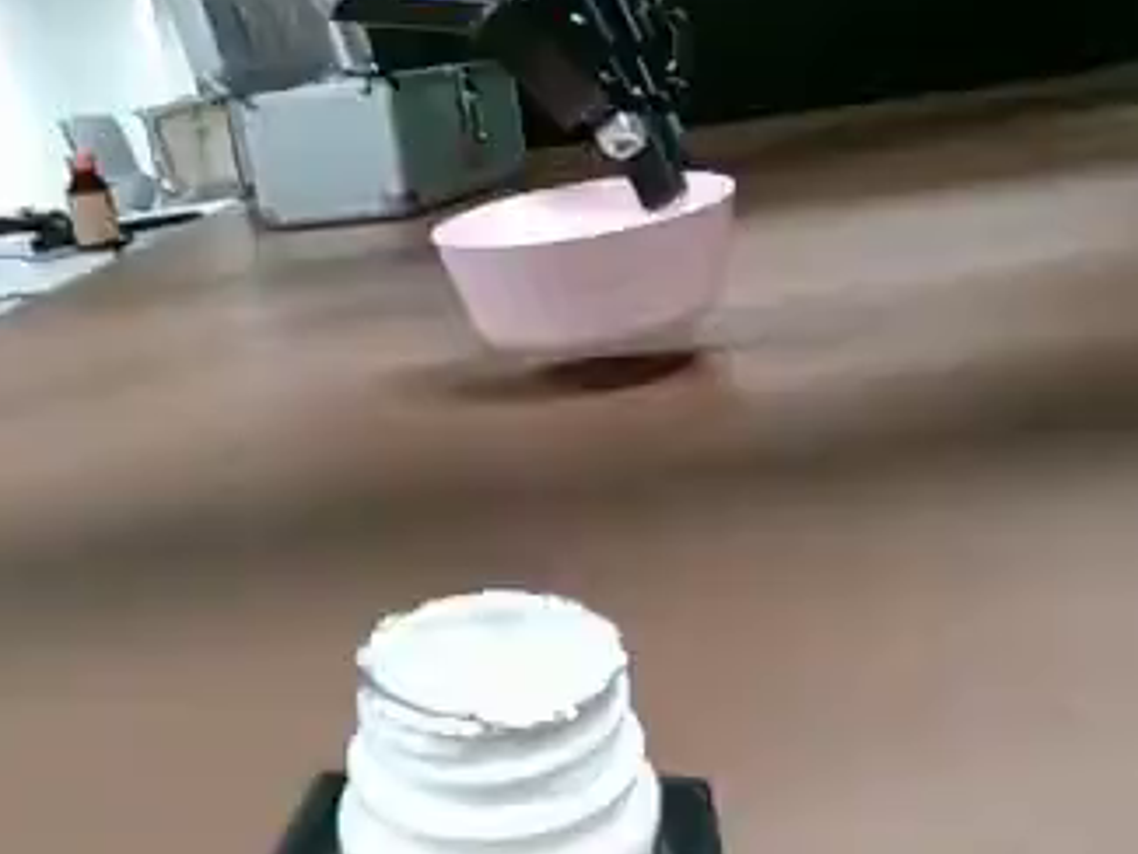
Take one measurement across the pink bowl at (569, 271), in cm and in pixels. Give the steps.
Real span ≈ 10.5 cm
Edges: (453, 280), (725, 259)
Span in the image = √((725 - 453)² + (280 - 259)²) = 273 px
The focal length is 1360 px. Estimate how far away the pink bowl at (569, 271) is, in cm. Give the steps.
Distance = focal length · real span / span in the image = 1360 · 10.5 / 273 = 52.3 cm
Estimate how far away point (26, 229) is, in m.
1.46
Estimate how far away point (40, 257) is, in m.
1.36
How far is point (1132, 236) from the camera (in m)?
0.65
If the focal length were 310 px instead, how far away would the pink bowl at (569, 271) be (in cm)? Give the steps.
Distance = focal length · real span / span in the image = 310 · 10.5 / 273 = 11.9 cm
